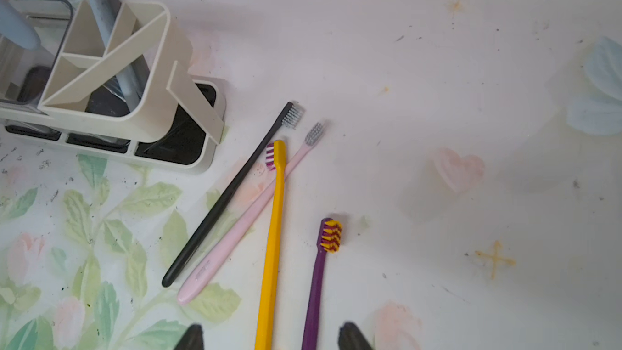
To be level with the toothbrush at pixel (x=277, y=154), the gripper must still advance 7 inches.
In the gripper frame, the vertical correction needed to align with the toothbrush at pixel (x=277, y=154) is 1 inch down.
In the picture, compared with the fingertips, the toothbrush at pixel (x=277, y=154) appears higher.
